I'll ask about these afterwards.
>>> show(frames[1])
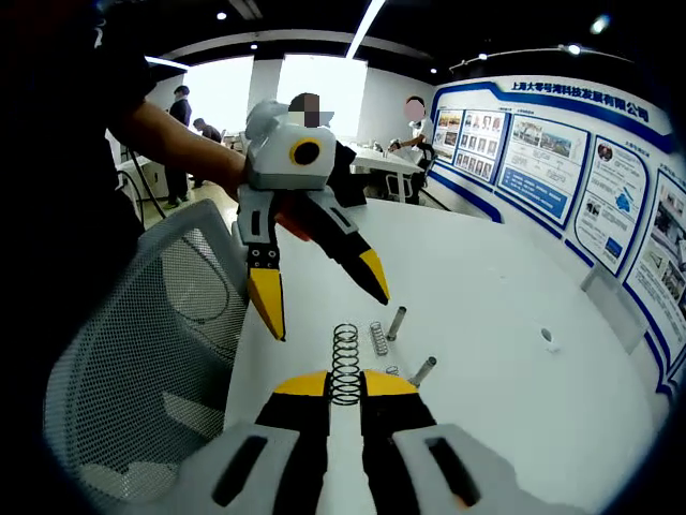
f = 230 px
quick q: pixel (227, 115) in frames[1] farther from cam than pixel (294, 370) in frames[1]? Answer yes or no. yes
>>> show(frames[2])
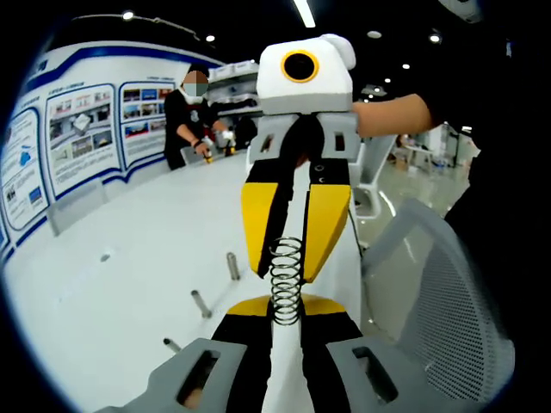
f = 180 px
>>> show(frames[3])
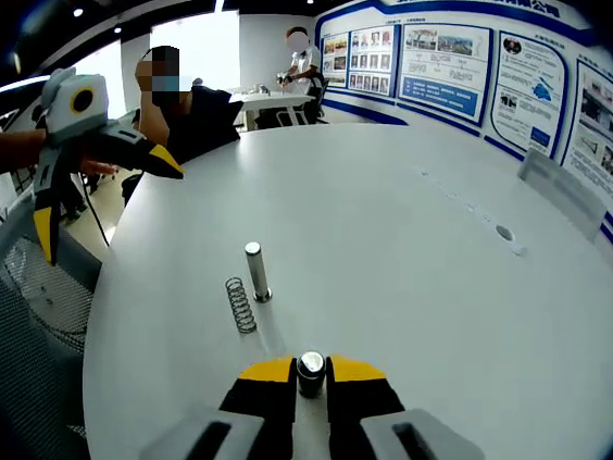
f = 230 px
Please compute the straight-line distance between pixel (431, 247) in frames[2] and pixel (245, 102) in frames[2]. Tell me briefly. They're about 2479 millimeters apart.
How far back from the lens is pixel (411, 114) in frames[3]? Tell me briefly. It's about 2238 millimeters away.
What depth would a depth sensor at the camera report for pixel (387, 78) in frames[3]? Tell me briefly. Its depth is about 2346 millimeters.
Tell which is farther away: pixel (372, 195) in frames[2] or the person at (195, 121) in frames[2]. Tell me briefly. The person at (195, 121) in frames[2] is farther.
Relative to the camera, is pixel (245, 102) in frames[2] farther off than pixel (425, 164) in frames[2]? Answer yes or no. no
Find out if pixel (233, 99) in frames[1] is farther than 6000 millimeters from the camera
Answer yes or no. no
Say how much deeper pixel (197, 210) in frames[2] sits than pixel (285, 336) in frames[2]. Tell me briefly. Looks like 350 millimeters.
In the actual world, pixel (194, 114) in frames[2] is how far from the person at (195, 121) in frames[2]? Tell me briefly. ~65 millimeters
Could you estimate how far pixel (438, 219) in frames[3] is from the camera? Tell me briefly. Somewhere near 302 millimeters.
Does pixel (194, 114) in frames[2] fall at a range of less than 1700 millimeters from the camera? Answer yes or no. yes
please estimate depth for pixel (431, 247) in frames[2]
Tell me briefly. Its depth is about 193 millimeters.
